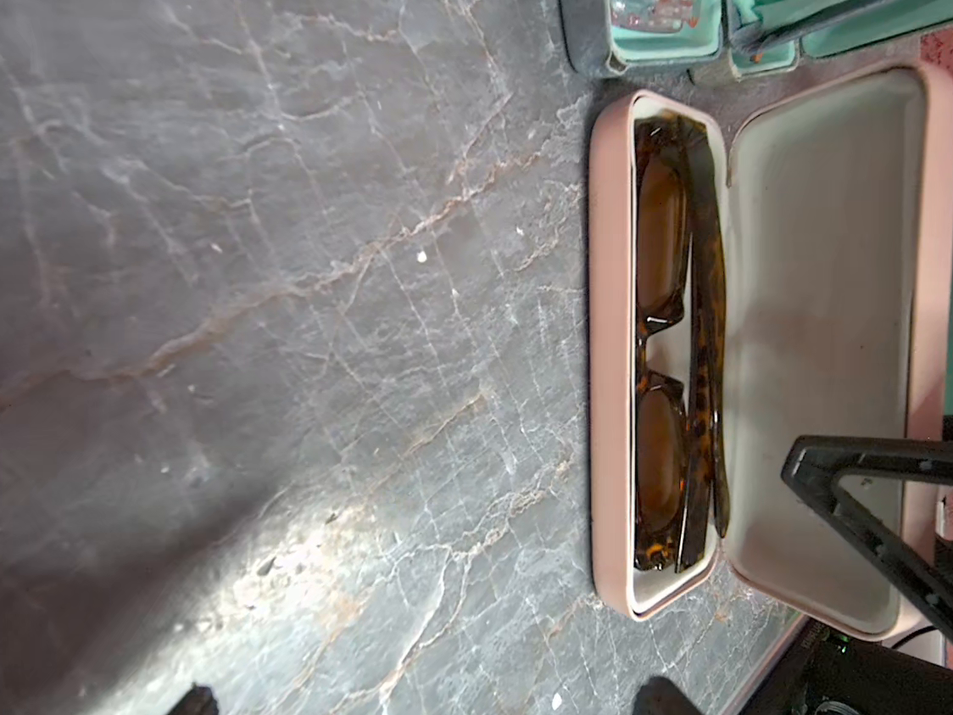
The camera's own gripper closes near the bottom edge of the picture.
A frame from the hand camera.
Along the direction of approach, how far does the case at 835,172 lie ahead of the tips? 13.0 centimeters
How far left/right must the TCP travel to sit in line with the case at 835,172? right 13.0 centimeters
